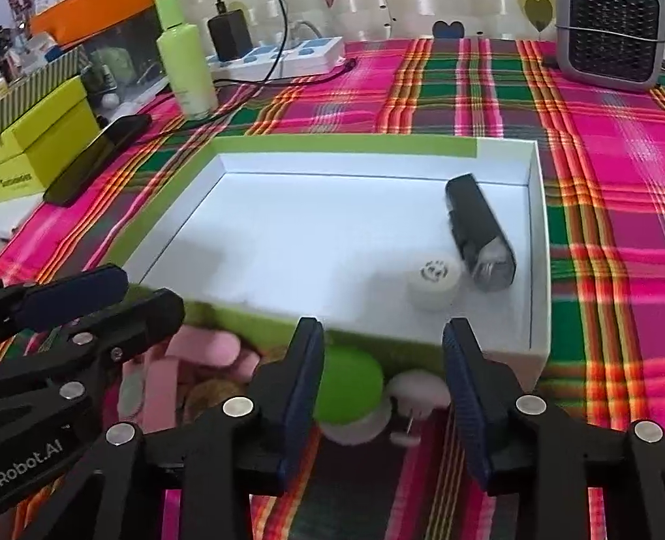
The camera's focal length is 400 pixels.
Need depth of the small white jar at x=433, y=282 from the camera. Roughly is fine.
About 180 mm
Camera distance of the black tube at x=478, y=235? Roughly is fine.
About 182 mm
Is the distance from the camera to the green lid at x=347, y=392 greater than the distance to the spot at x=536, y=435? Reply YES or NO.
YES
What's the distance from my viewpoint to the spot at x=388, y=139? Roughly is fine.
About 245 mm
